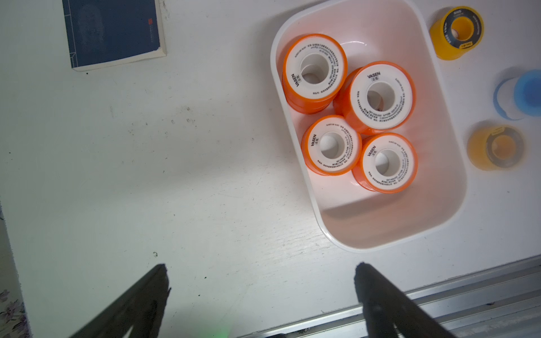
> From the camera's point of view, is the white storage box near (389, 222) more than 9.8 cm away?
yep
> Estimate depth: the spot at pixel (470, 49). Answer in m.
0.238 m
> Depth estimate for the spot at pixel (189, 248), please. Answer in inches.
10.3 in
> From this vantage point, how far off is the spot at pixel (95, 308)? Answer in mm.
264 mm
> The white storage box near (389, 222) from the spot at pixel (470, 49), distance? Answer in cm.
23.0 cm
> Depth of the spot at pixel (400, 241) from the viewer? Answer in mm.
192 mm
